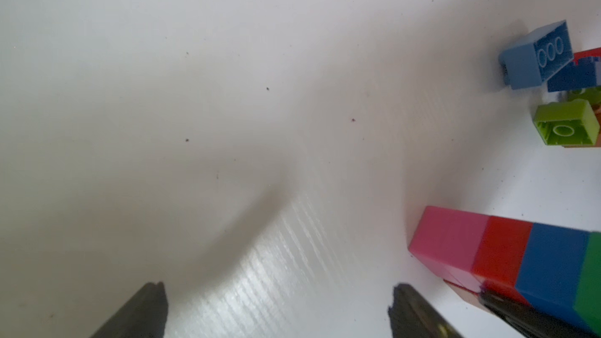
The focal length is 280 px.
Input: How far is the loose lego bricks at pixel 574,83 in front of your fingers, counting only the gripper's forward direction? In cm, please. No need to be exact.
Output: 18 centimeters
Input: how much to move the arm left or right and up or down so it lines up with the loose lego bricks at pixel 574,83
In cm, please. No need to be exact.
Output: 26 centimeters to the right and 2 centimeters up
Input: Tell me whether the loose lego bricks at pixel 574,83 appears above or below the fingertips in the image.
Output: above
